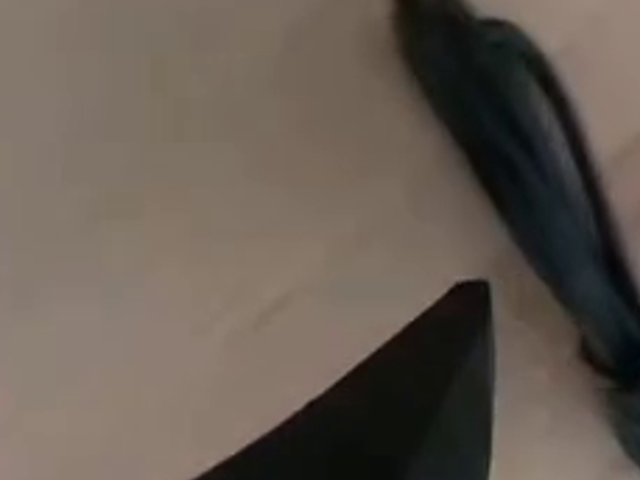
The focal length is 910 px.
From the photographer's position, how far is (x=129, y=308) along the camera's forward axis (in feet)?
0.420

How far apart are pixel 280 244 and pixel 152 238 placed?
0.65 inches

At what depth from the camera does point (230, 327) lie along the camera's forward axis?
0.435 ft

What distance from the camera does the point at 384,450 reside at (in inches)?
2.69

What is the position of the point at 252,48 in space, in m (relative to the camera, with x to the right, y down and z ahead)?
(-0.008, -0.025, 0.120)

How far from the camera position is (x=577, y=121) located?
13.0 cm

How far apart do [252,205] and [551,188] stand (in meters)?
0.042

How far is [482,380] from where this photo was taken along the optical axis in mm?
91

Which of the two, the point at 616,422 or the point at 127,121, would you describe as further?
the point at 616,422

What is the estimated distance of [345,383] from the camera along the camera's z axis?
0.264 feet

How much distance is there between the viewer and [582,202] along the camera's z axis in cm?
13.2

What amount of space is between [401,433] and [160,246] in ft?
0.207

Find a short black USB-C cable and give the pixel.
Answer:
(524,140)

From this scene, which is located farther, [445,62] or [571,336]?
[571,336]

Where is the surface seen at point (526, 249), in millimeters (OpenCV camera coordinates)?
(31, 2, 136)

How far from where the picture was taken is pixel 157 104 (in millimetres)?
120

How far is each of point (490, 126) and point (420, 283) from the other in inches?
1.06

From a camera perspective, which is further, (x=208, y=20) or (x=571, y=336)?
(x=571, y=336)
